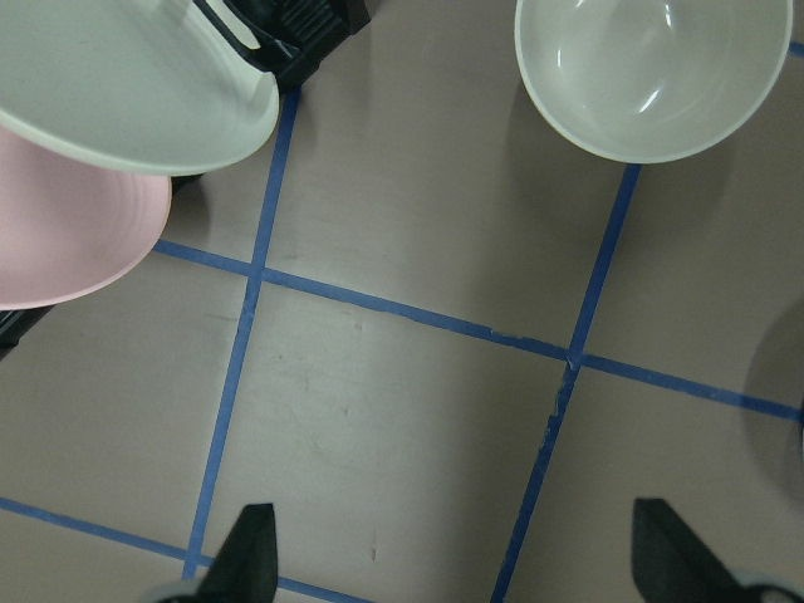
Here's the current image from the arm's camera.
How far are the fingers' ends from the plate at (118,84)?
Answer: That's about 28.9 cm.
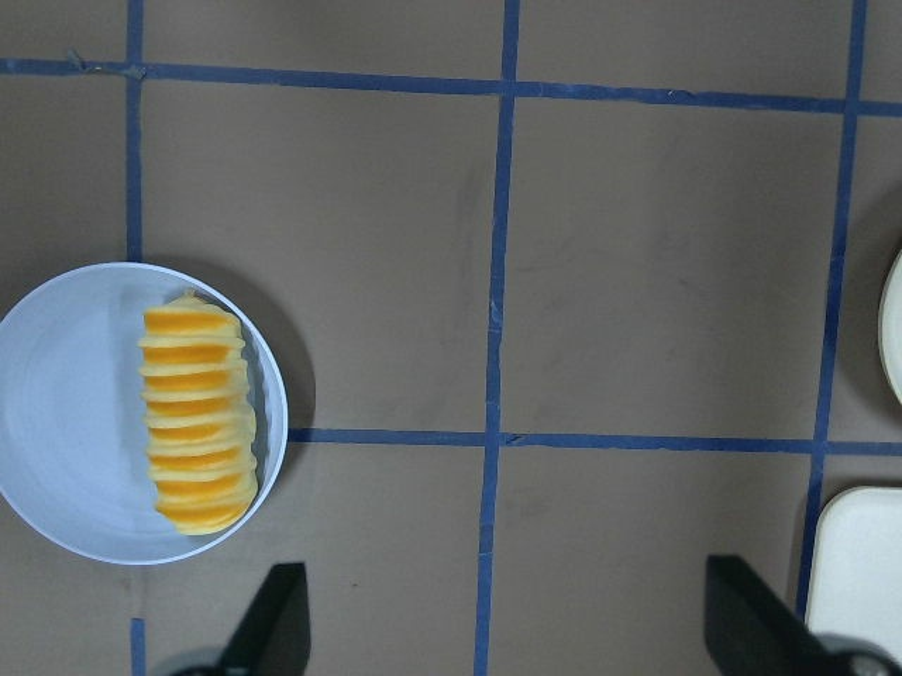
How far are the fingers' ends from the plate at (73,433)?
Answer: That's about 40.2 cm.
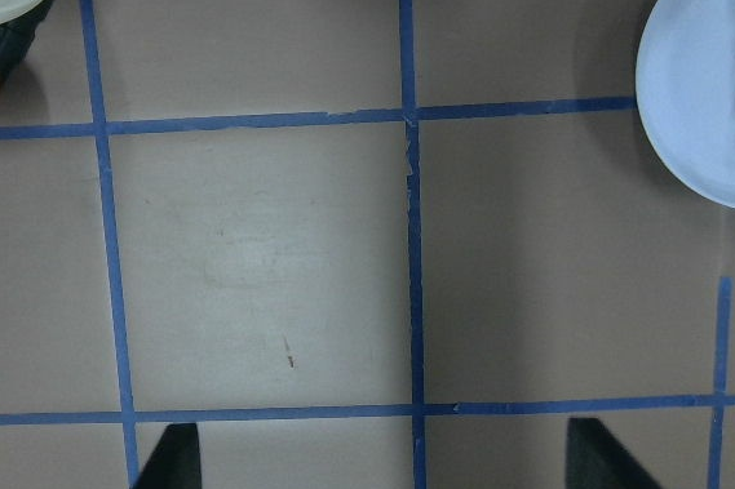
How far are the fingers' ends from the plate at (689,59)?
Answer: That's about 41.5 cm.
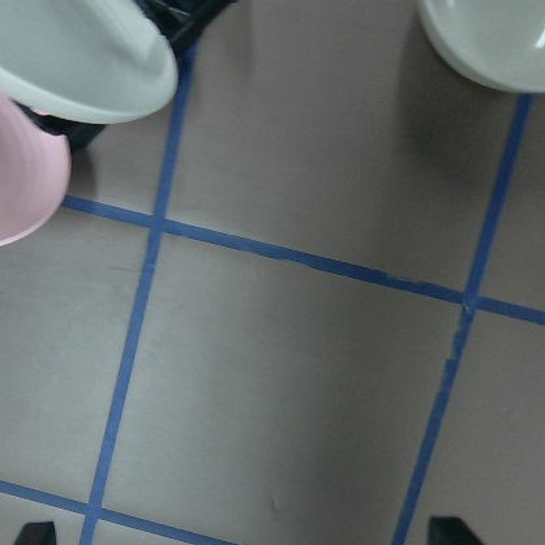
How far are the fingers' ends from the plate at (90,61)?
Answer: That's about 30.1 cm.
